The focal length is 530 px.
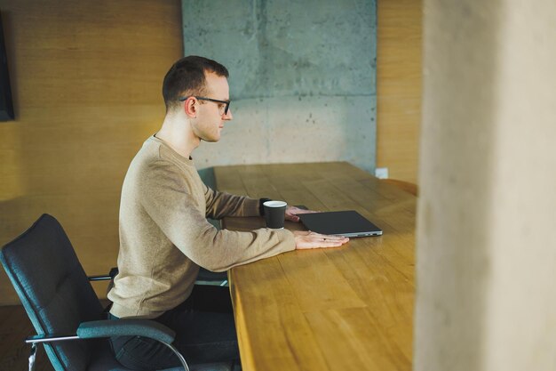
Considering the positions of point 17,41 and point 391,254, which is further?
point 17,41

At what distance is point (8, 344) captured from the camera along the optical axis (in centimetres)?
316

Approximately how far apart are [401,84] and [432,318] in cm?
372

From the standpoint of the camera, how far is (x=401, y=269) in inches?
62.7

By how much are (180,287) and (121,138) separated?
7.70 feet

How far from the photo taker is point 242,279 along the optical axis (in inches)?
61.1

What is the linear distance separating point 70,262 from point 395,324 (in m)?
1.21

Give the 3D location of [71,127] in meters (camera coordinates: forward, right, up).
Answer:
(3.82, -1.48, 0.41)

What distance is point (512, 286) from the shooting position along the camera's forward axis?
1.80ft

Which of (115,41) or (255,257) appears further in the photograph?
(115,41)

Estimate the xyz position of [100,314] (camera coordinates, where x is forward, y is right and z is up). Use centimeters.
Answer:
(193, -64, -47)

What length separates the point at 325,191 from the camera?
112 inches

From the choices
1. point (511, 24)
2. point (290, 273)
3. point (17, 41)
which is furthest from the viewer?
point (17, 41)

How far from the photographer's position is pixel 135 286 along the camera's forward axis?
68.7 inches

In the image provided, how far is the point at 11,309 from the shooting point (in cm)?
383

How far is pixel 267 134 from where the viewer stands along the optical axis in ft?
12.8

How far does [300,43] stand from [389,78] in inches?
31.0

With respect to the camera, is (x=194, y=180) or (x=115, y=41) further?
(x=115, y=41)

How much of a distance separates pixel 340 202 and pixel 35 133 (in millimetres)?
2415

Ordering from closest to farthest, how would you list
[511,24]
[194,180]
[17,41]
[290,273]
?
[511,24], [290,273], [194,180], [17,41]

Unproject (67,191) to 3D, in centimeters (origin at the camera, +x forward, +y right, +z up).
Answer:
(389, -154, -5)

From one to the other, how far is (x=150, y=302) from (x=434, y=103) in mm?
1392

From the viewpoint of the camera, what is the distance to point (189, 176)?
6.15ft
